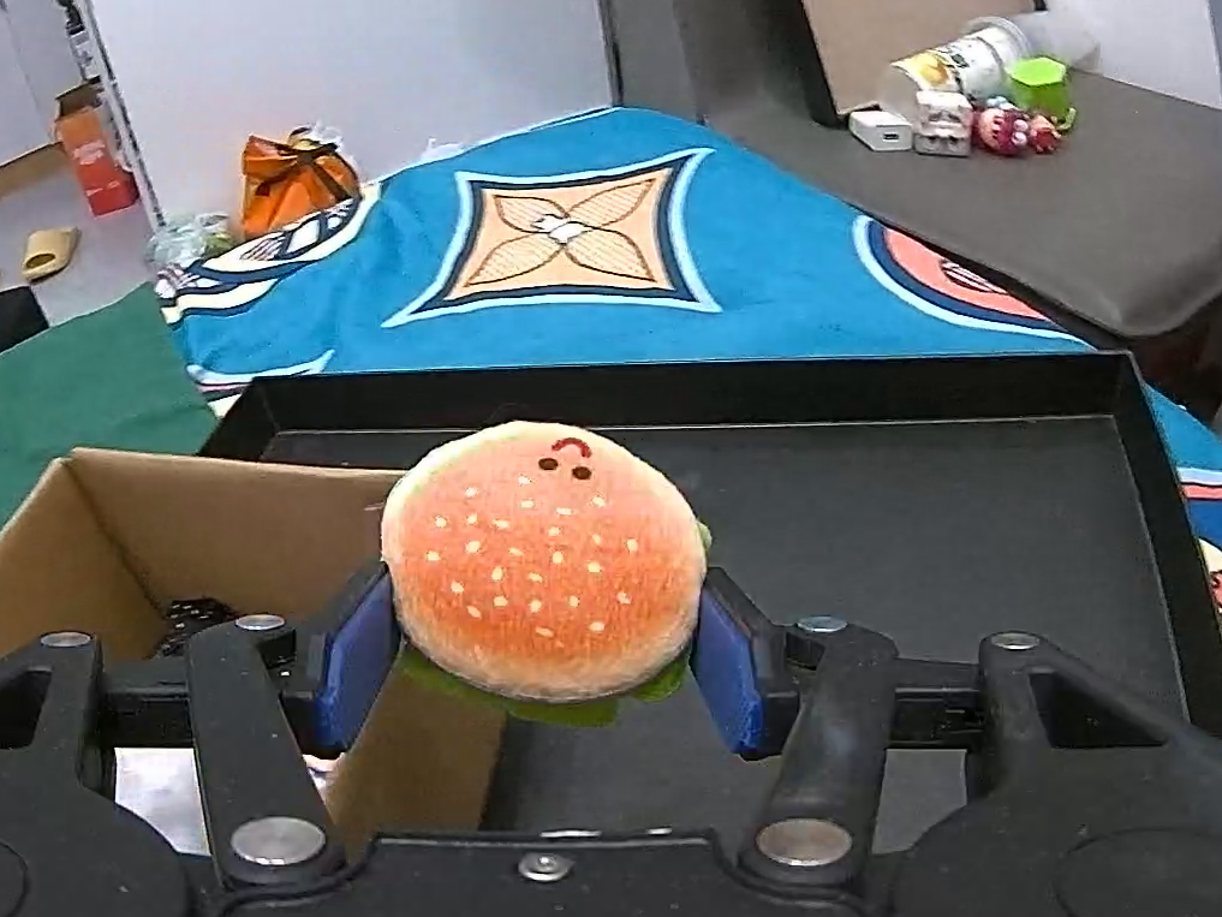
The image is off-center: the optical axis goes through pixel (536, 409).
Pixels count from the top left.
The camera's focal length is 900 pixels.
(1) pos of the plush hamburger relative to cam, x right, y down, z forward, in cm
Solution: (0.0, 2.7, 11.9)
